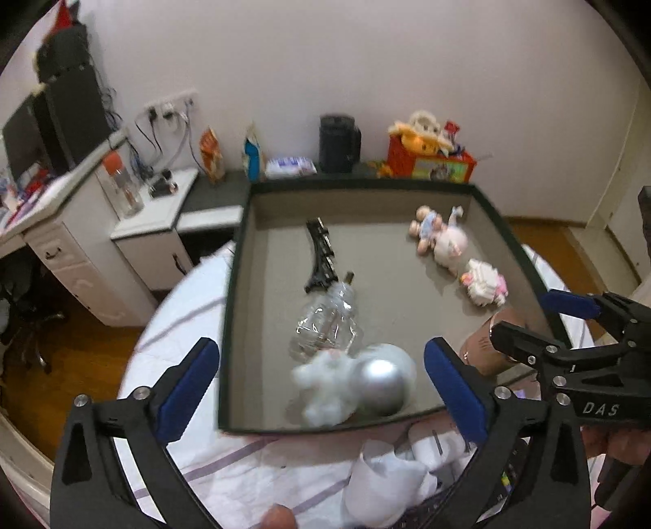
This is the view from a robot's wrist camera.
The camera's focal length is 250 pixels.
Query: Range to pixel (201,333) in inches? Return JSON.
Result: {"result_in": 8.0}
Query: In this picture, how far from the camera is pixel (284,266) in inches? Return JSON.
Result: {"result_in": 9.9}
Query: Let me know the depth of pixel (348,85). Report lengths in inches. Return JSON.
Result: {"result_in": 30.7}
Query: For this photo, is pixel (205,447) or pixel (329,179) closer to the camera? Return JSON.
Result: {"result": "pixel (205,447)"}
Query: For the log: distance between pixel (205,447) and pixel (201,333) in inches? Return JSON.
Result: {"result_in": 4.0}
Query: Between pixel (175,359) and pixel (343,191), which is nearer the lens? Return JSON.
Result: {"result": "pixel (175,359)"}
